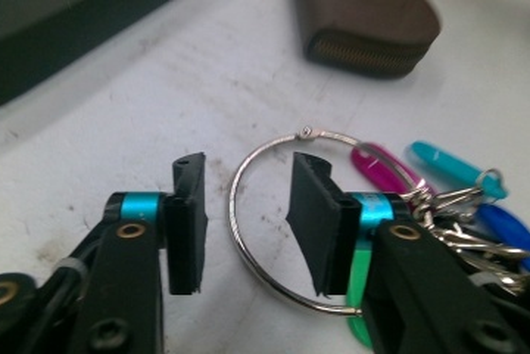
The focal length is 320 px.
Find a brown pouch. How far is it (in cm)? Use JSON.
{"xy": [367, 36], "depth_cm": 18.0}
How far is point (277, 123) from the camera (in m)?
0.168
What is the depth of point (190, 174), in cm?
8.5
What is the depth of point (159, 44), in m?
0.187
